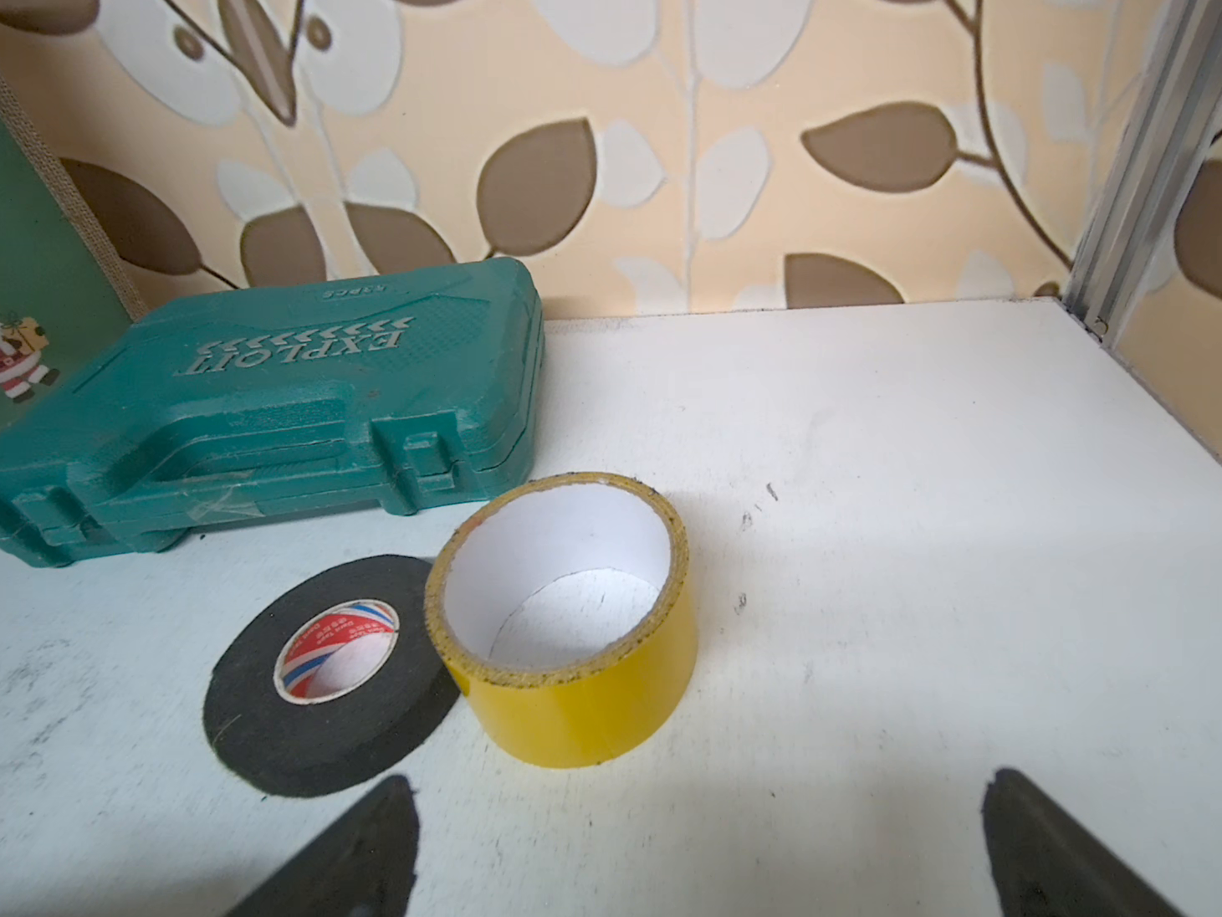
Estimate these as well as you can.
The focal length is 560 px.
How far off is the taller yellow tape roll at column 566, row 716 from the tool case at column 332, row 396?
(1) 14.5 centimetres (2) 21.3 centimetres (3) 9.9 centimetres (4) 6.8 centimetres
Answer: 2
To grasp the taller yellow tape roll at column 566, row 716, what opening width is needed?
(1) 3.4 centimetres (2) 8.4 centimetres (3) 5.4 centimetres
Answer: 2
Figure out whether the black tape roll at column 304, row 751 or the tool case is nearer the camera.
(1) the black tape roll (2) the tool case
Answer: 1
